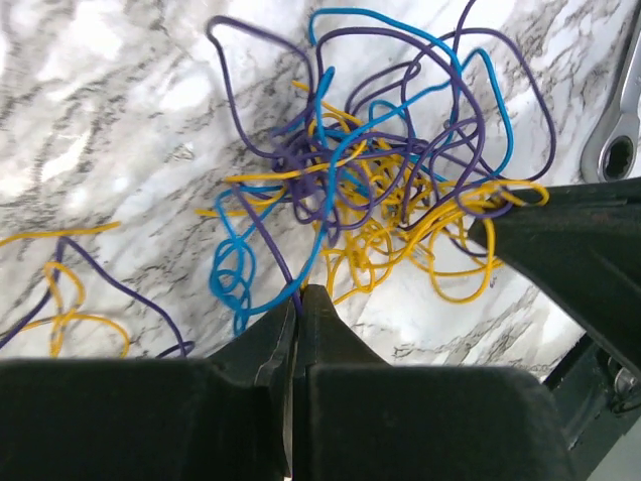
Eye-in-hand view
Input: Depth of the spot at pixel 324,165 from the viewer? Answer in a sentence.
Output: I'd say 5.6 inches.
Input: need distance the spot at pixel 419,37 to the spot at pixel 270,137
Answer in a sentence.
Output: I get 3.2 inches.
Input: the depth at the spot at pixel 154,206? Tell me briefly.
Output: 5.8 inches from the camera.
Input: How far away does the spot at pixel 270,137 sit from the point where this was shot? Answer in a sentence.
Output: The spot at pixel 270,137 sits about 6.3 inches away.
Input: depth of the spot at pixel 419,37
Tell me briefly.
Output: Approximately 6.9 inches.
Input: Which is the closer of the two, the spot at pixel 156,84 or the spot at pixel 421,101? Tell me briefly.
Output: The spot at pixel 156,84.
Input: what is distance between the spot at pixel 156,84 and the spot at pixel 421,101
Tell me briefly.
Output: About 4.5 inches apart.
